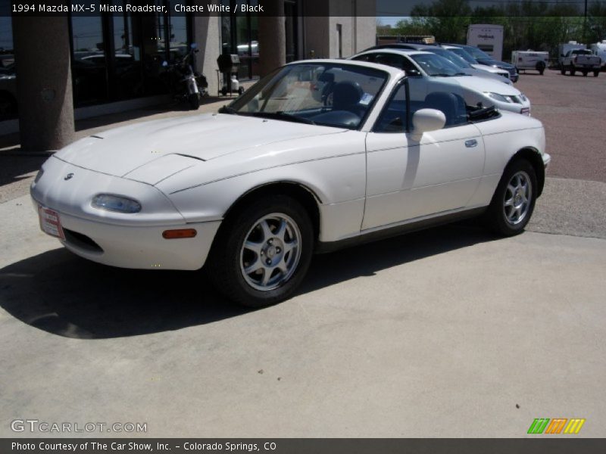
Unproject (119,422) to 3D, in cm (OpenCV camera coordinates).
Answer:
(-81, 87, 331)

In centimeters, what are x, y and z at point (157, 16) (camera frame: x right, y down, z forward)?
(-316, -457, 1617)

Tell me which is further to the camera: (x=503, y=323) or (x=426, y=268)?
(x=426, y=268)

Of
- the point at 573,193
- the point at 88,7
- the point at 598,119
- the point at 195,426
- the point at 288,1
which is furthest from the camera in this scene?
the point at 288,1

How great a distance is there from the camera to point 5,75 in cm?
1138

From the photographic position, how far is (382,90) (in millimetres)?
5371

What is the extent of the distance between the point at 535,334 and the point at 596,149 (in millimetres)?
7972

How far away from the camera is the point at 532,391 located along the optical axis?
3.72 metres

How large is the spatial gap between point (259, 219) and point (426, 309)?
1.23 metres

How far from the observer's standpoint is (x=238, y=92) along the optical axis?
18.5 m

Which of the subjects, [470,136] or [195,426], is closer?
[195,426]

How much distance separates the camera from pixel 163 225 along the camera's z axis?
163 inches

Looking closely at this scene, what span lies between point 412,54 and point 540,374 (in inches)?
415

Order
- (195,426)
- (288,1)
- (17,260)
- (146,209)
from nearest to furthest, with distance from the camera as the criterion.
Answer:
1. (195,426)
2. (146,209)
3. (17,260)
4. (288,1)

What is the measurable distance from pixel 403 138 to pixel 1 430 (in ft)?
10.7

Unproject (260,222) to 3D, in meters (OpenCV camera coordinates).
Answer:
(-0.26, -0.03, 4.54)

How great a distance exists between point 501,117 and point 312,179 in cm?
238

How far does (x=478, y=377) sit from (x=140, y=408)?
1707 mm

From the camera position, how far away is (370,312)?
15.2ft

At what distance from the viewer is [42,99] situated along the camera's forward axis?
914cm

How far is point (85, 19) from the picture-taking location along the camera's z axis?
44.1 feet

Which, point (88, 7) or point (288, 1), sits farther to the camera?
point (288, 1)

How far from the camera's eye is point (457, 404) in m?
3.57
